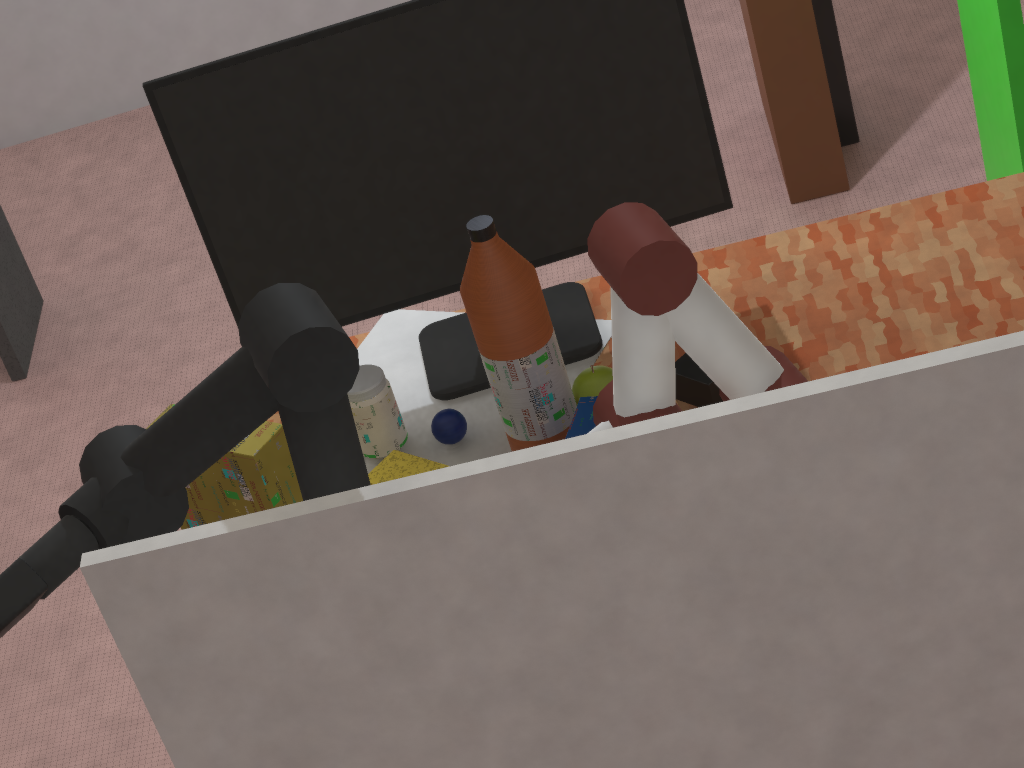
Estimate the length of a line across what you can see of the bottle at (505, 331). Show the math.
Real size ≈ 8.5 cm
Endpoints: (476, 341), (549, 318)
Size in pixels = √((549 − 476)² + (341 − 318)²) = 77 px
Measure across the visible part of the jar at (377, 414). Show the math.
Real size ≈ 11.0 cm
Endpoints: (365, 365), (387, 454)
Size in pixels = √((387 − 365)² + (454 − 365)²) = 92 px
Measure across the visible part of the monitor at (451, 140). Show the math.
Real size ≈ 61.9 cm
Endpoints: (195, 218), (699, 65)
Size in pixels = √((699 − 195)² + (218 − 65)²) = 527 px
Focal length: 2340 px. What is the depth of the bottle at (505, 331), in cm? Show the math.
Depth = focal length × real size / size in pixels = 2340 × 8.5 / 77 = 258.3 cm
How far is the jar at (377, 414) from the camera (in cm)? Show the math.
Depth = focal length × real size / size in pixels = 2340 × 11.0 / 92 = 279.8 cm
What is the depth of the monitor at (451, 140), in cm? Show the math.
Depth = focal length × real size / size in pixels = 2340 × 61.9 / 527 = 274.9 cm
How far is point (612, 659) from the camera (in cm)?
216.9
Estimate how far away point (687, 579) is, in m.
2.12
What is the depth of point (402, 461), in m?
2.72
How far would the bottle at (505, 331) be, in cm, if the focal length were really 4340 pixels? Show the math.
Depth = focal length × real size / size in pixels = 4340 × 8.5 / 77 = 479.1 cm
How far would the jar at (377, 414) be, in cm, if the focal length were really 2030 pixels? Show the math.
Depth = focal length × real size / size in pixels = 2030 × 11.0 / 92 = 242.7 cm
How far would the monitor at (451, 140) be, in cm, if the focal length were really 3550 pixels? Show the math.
Depth = focal length × real size / size in pixels = 3550 × 61.9 / 527 = 417.0 cm
